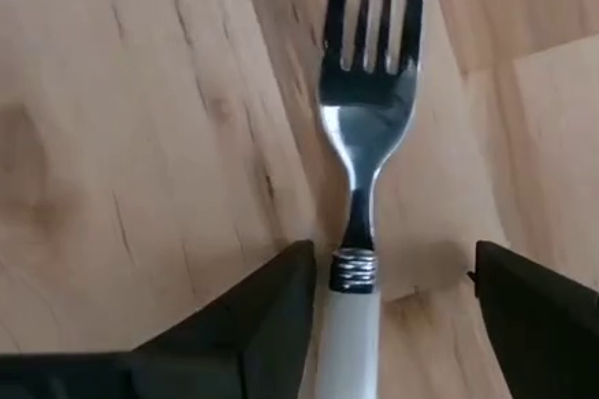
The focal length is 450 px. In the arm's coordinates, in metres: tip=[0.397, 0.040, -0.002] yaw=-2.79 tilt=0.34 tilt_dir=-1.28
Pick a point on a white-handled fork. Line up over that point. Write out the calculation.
White-handled fork: pixel (364, 209)
Where the gripper would land: (399, 253)
Gap right in the image ≈ -0.009 m
Gap up in the image ≈ 0.012 m
Image right, in the arm's axes = (cos(yaw), sin(yaw)) = (cos(-2.79), sin(-2.79)) = (-0.939, -0.344)
Image up, in the arm's axes = (-sin(yaw), cos(yaw)) = (0.344, -0.939)
Move = gap right * image right + gap up * image up = -0.009 * (-0.939, -0.344) + 0.012 * (0.344, -0.939) = (0.013, -0.008) m
New position = tip + move = (0.397, 0.040) + (0.013, -0.008) = (0.410, 0.032) m
Length of the move = sqrt(0.013^2 + (-0.008)^2) = 0.015 m
Lined up before moving (within 0.02 m)? 0.015 < 0.02, so yes
